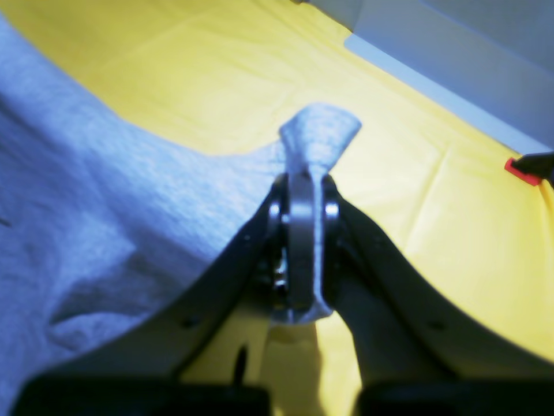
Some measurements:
Prompt: How far off is point (463, 99) from whoever took this picture? Report lengths in inches.
Response: 22.0 in

Prompt: From the camera, how far is point (261, 115)? Report lengths in inches.
Response: 18.0 in

Prompt: Please verify whether the lens is less than 26 in from point (440, 260). Answer yes or no.
Response: yes

Prompt: For this image, is point (472, 226) less than 8 in away from the camera? Answer yes or no.
Response: no

Prompt: Say the depth of point (48, 52). Report lengths in inches.
Response: 17.3 in

Prompt: Checking: how far is point (113, 93) from my camera right now? Report lengths in inches.
Response: 16.8 in

